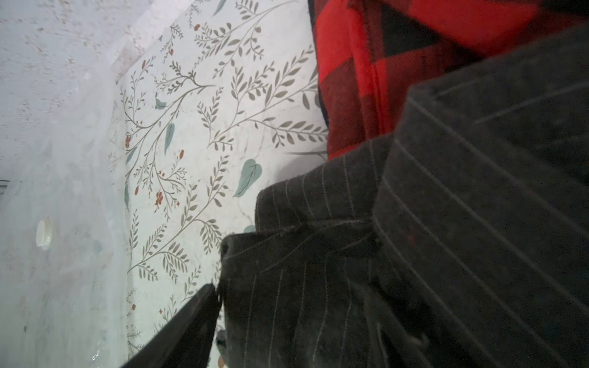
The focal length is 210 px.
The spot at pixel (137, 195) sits 9 in from the camera.
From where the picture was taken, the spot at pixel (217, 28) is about 8 in away.
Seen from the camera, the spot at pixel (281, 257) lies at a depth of 4 in.
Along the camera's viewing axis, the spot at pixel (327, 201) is 4 in out.
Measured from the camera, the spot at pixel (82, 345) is 10 in away.
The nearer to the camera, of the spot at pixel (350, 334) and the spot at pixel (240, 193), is the spot at pixel (350, 334).
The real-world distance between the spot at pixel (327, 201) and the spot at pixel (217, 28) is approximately 8 in.
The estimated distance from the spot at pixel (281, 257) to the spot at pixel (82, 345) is 13 in.
